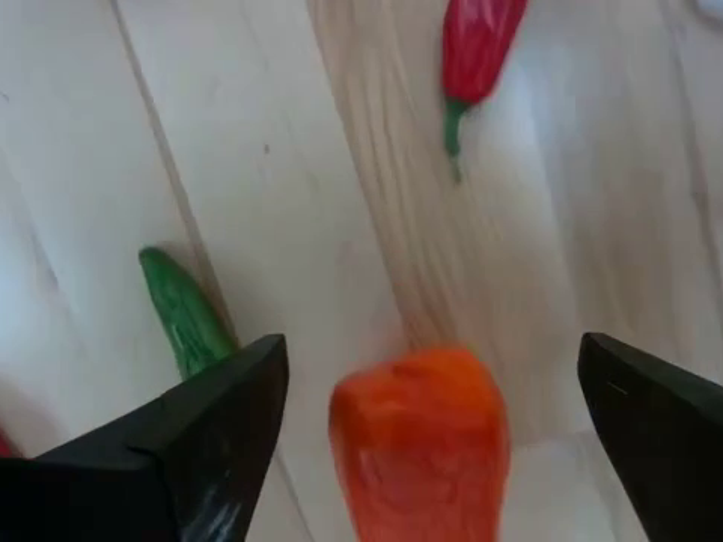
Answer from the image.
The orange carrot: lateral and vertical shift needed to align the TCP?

0.004 m to the left / 0.013 m down

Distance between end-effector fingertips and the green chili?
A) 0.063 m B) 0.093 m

A

